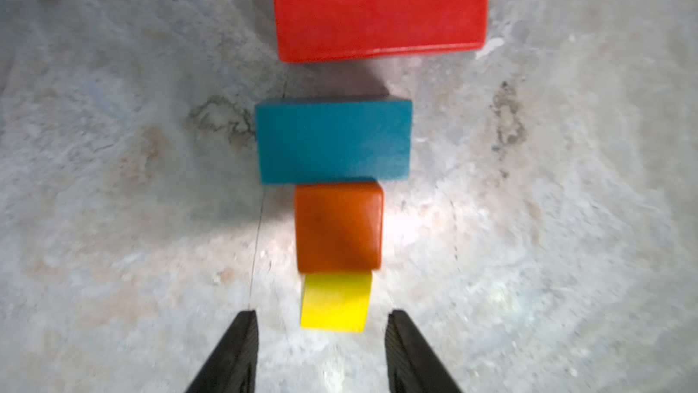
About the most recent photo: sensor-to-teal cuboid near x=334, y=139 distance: 9.4 cm
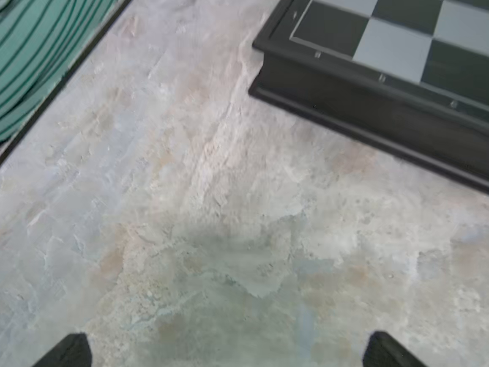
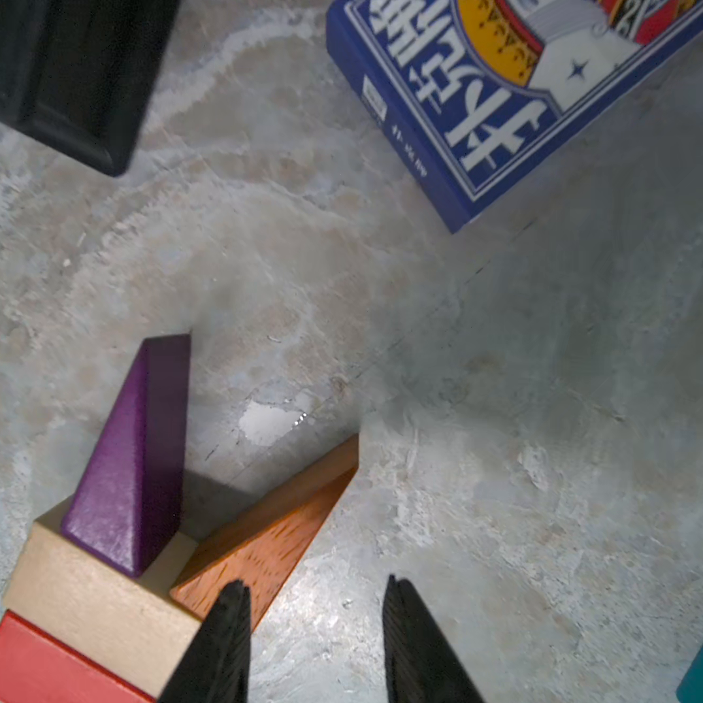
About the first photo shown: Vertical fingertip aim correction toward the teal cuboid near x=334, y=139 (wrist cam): up
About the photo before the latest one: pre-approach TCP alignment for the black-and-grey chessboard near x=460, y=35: right 15.0 cm and up 8.5 cm
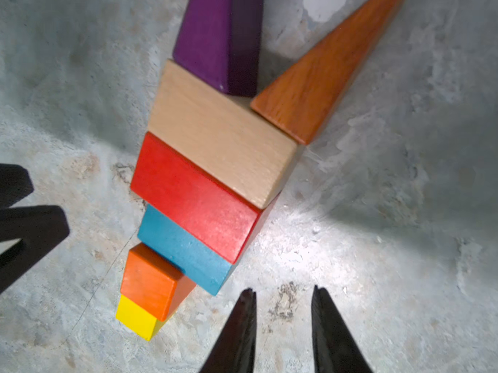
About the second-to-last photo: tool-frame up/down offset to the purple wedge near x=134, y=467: up 1.4 cm
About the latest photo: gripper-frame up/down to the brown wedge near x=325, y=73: up 8.1 cm
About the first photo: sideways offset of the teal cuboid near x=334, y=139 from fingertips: right 0.5 cm
